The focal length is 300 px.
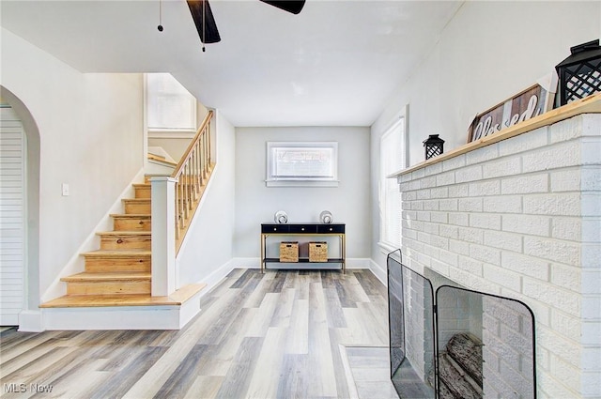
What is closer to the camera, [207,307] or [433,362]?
[433,362]

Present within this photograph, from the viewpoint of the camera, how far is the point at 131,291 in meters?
2.96

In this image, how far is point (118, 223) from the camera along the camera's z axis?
3.78m

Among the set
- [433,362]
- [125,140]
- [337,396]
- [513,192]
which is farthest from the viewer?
[125,140]

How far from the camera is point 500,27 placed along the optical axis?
5.39 ft

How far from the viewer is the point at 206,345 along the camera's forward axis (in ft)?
7.71

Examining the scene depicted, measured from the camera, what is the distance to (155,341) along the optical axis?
2455 millimetres

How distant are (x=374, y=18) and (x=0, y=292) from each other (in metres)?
3.96

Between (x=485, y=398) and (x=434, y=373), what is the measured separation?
31 cm

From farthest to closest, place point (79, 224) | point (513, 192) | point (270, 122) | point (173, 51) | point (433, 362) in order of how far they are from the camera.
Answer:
point (270, 122), point (79, 224), point (173, 51), point (433, 362), point (513, 192)

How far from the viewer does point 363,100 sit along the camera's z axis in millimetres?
3926

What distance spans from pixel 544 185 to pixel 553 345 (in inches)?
17.5

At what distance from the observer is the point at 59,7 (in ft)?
6.82

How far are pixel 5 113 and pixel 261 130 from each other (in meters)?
3.32

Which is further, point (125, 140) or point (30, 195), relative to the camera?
point (125, 140)

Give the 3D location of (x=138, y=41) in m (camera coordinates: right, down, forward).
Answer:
(-1.35, -1.31, 2.49)

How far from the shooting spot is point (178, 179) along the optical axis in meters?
3.33

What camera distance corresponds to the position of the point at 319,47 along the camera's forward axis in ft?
8.32

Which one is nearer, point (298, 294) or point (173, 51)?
point (173, 51)

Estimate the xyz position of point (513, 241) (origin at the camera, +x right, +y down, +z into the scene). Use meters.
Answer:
(0.72, 0.14, 1.01)

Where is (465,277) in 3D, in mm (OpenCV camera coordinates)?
(738, 349, 1340)

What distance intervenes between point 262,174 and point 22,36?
3.43 metres

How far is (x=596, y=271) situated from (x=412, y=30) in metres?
2.15
